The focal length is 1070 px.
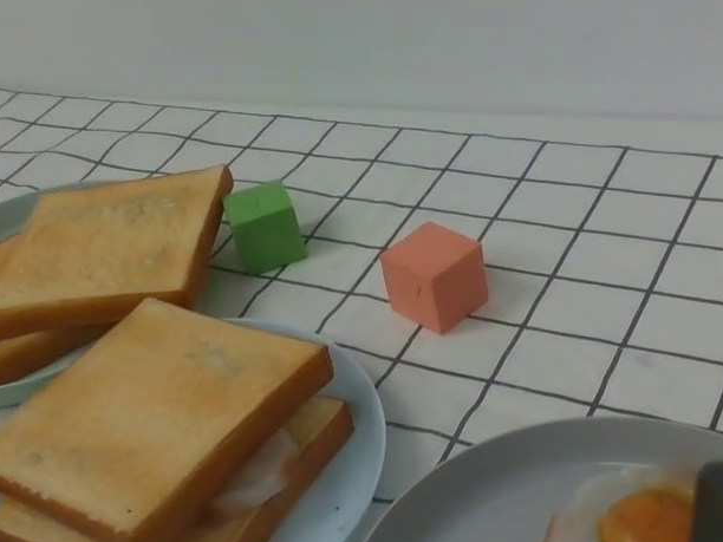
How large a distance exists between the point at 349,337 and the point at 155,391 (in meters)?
0.109

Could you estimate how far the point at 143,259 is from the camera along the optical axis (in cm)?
54.9

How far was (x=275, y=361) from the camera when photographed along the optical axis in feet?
1.471

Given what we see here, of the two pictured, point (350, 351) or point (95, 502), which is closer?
point (95, 502)

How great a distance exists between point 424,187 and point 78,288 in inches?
8.04

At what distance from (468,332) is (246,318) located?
0.118 metres

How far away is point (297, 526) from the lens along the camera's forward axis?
434 millimetres

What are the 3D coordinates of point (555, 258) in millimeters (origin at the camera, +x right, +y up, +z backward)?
(98, 7, -543)

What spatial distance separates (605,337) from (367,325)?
115 millimetres

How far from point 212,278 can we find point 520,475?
230mm

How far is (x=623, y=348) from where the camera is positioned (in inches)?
18.95

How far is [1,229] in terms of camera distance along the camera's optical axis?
65.8cm

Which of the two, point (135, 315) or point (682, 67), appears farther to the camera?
point (682, 67)

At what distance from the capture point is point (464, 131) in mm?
657

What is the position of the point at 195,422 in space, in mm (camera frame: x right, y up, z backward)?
(-67, -61, -429)

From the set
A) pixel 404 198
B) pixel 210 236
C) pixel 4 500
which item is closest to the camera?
pixel 4 500

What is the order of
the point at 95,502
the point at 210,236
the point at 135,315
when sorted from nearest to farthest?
the point at 95,502 → the point at 135,315 → the point at 210,236

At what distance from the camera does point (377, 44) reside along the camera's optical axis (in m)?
0.672

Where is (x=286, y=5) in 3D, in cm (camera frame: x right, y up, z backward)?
(-4.8, 16.9, -68.3)

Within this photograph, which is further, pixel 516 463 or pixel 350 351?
pixel 350 351

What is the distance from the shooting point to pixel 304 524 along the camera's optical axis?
0.434 m

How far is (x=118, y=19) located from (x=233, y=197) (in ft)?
0.776

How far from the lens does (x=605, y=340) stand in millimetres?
488
